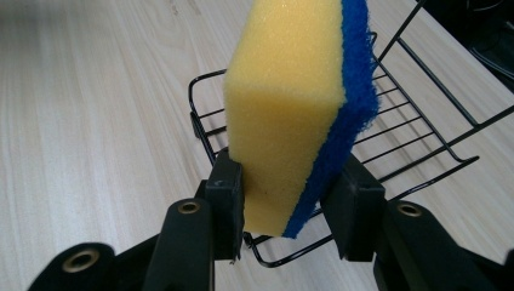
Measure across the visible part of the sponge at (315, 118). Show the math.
Actual span: about 3.4 cm
Edge pixels: (227, 118), (370, 118)
Span in the image = 370 - 227 = 143 px
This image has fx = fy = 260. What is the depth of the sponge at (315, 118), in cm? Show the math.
Distance = focal length * actual span / span in the image = 260 * 3.4 / 143 = 6.2 cm
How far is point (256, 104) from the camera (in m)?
0.06
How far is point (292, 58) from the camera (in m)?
0.06
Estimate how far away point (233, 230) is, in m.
0.07
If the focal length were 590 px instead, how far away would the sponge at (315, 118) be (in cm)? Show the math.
Distance = focal length * actual span / span in the image = 590 * 3.4 / 143 = 14.0 cm
